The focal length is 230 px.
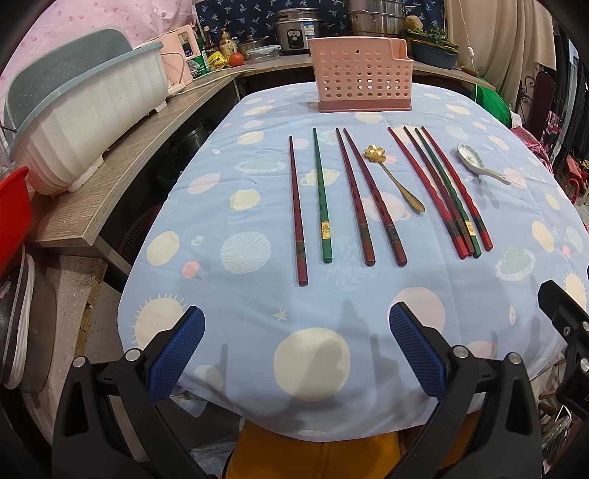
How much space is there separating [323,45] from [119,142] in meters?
0.447

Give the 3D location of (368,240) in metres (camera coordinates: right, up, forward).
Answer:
(0.062, -0.002, 0.185)

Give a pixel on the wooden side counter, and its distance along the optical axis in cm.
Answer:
(110,177), 23.4 cm

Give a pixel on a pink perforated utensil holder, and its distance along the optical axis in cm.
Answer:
[363, 79], 31.1 cm

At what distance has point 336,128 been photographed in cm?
32.2

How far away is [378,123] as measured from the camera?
0.319 meters

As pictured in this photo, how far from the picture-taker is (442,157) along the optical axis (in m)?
0.244

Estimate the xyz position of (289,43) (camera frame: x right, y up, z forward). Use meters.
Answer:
(-0.025, 0.906, 0.761)

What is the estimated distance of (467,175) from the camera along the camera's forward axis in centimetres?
22.2

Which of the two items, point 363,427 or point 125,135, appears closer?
point 363,427

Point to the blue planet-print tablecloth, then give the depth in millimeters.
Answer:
(313, 295), 169 millimeters

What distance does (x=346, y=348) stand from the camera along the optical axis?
0.140 meters

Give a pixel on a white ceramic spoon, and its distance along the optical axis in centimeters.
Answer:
(479, 164), 22.7 centimeters

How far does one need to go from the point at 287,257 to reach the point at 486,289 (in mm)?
181

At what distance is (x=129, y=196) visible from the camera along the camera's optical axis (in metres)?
0.561

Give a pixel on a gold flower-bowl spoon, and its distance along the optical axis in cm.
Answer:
(394, 179), 23.3 cm

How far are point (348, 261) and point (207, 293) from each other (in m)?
0.122

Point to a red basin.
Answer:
(11, 210)

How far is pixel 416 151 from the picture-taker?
0.262 meters

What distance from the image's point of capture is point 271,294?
17.4 cm

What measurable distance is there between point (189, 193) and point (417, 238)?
275mm

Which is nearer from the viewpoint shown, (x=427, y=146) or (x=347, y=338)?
(x=347, y=338)

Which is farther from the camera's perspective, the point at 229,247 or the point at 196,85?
the point at 196,85
